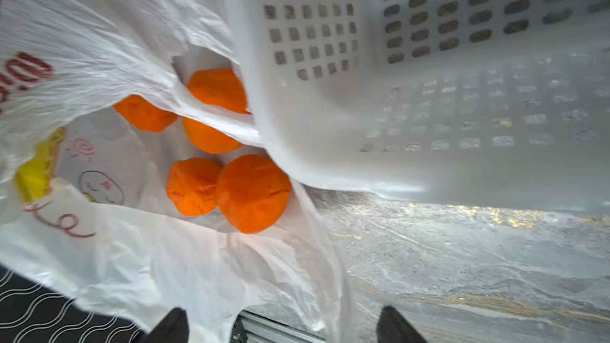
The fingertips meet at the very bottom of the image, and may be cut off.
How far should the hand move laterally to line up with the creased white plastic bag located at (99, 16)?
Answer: left: 12.8 cm
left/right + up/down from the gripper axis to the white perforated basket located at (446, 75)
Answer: right: 10.5 cm and up: 6.7 cm
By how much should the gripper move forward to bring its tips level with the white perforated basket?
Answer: approximately 11.9 cm
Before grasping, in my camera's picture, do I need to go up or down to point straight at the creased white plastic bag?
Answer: up
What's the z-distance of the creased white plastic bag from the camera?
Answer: approximately 17.6 cm
